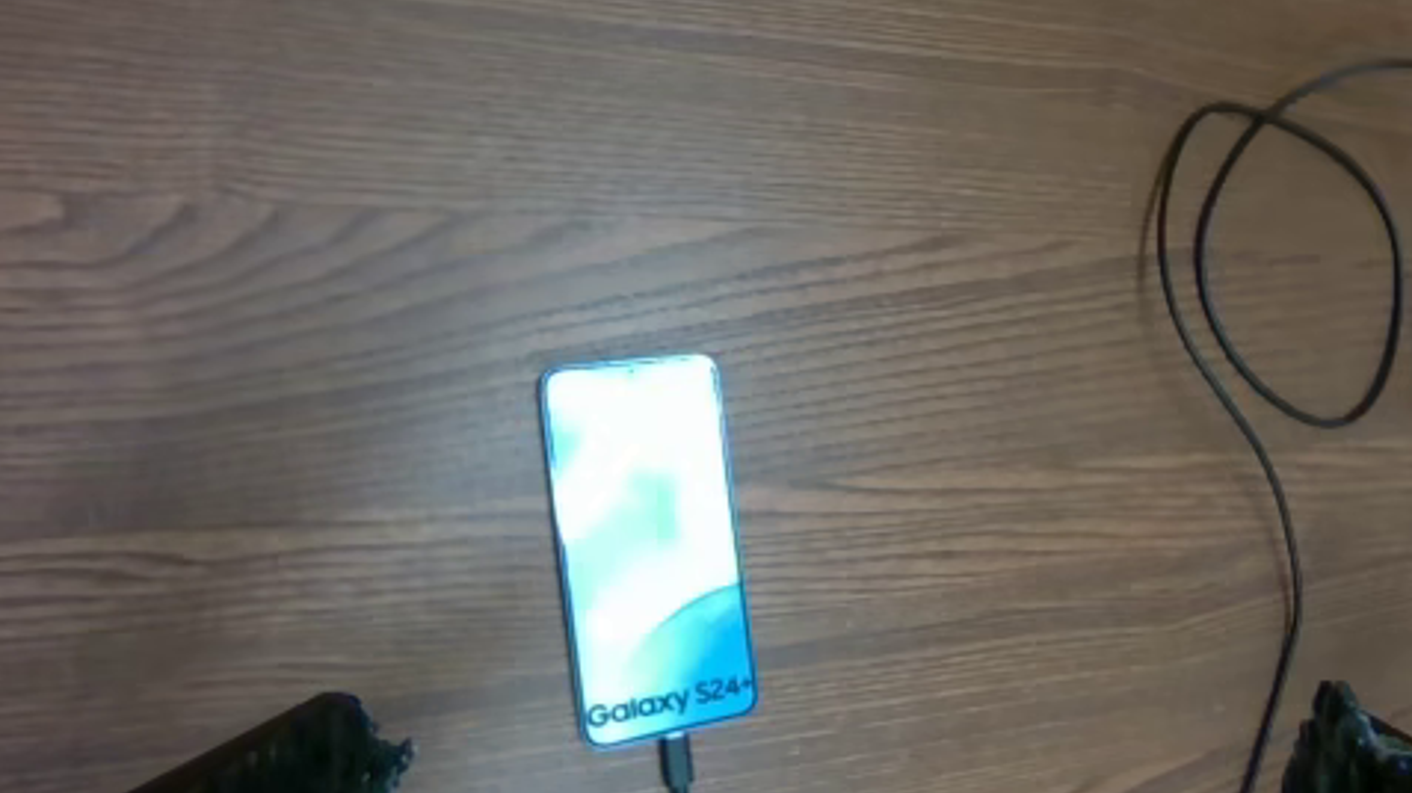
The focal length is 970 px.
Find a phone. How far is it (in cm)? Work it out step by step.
Location: (631, 409)
Edges: (625, 362), (671, 732)
Size in the image = √((671 - 625)² + (732 - 362)²) = 373 px
True size ≈ 15.7 cm
Depth = focal length × true size / size in the image = 970 × 15.7 / 373 = 40.8 cm
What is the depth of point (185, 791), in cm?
7.1
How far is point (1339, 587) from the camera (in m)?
0.580
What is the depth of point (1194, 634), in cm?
53.1
